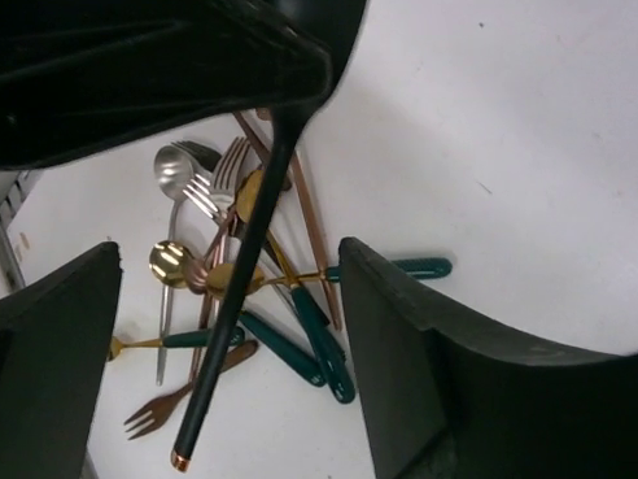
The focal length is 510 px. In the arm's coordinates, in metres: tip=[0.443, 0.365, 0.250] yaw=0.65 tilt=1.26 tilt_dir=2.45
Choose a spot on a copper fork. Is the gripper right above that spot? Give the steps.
Copper fork: pixel (157, 410)
Spot straight below the gripper: (264, 258)
Gap right in the image ~ -0.256 m
Gap up in the image ~ -0.076 m
Image right, in the arm's axes = (cos(yaw), sin(yaw)) = (cos(0.65), sin(0.65)) = (0.796, 0.605)
Image up, in the arm's axes = (-sin(yaw), cos(yaw)) = (-0.605, 0.796)
Move = gap right * image right + gap up * image up = -0.256 * (0.796, 0.605) + (-0.076) * (-0.605, 0.796) = (-0.158, -0.215) m
New position = tip + move = (0.443, 0.365) + (-0.158, -0.215) = (0.285, 0.150) m
Length of the move = sqrt((-0.158)**2 + (-0.215)**2) = 0.267 m
Lined up (within 0.02 m)? 0.267 >= 0.02, so no
